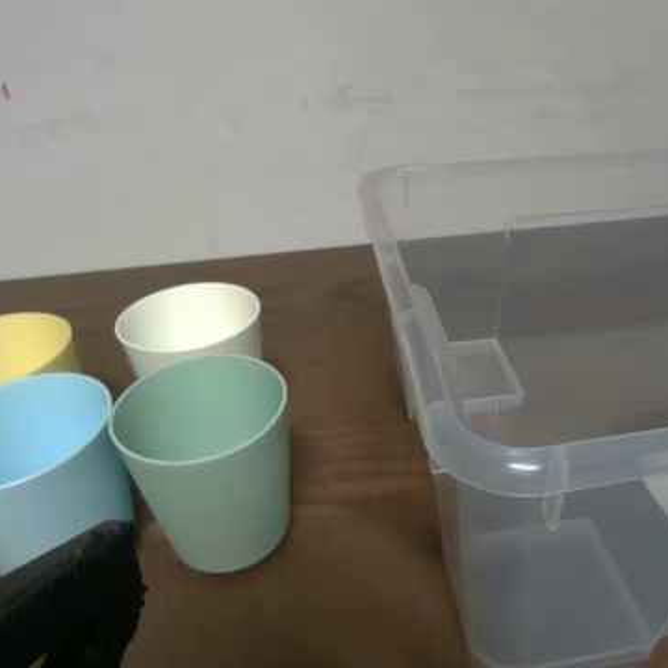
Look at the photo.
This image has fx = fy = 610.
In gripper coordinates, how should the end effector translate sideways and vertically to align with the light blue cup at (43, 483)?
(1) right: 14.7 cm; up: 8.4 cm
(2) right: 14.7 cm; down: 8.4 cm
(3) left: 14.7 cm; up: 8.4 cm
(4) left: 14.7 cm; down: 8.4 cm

(4) left: 14.7 cm; down: 8.4 cm

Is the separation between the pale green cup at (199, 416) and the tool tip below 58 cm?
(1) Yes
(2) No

(1) Yes

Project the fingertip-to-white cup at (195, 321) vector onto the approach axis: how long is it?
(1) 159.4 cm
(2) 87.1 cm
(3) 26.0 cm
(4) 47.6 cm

(3) 26.0 cm

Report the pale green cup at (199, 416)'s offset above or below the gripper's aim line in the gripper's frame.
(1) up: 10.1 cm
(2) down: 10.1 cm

(2) down: 10.1 cm

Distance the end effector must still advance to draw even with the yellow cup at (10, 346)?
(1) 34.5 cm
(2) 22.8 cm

(2) 22.8 cm

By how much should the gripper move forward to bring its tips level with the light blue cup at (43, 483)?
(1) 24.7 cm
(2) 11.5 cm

(2) 11.5 cm

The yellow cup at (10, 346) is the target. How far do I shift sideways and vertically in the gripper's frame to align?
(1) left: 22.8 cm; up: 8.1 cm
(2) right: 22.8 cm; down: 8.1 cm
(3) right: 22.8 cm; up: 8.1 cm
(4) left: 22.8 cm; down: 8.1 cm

(4) left: 22.8 cm; down: 8.1 cm

